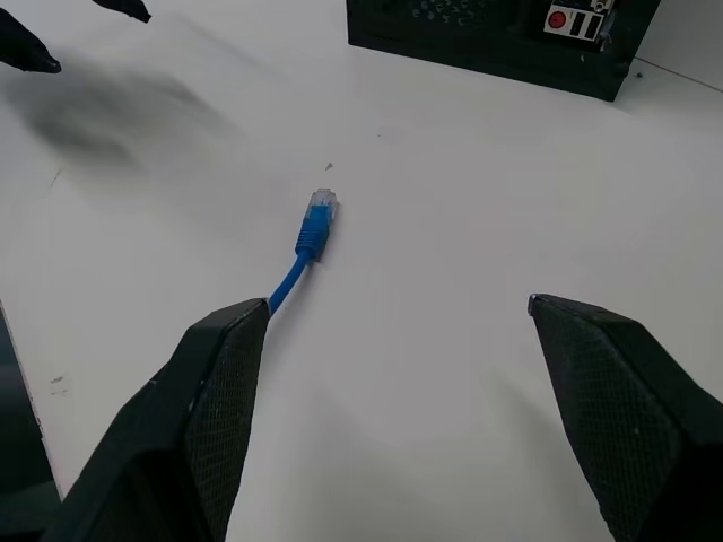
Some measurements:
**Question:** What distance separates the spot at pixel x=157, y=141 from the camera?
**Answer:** Approx. 263 millimetres

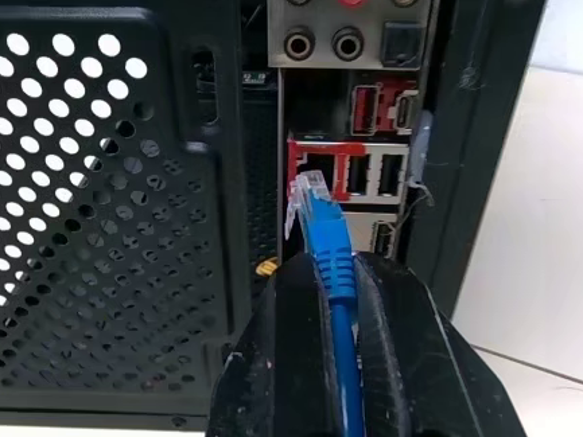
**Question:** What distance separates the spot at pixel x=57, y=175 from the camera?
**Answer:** Approx. 145 millimetres

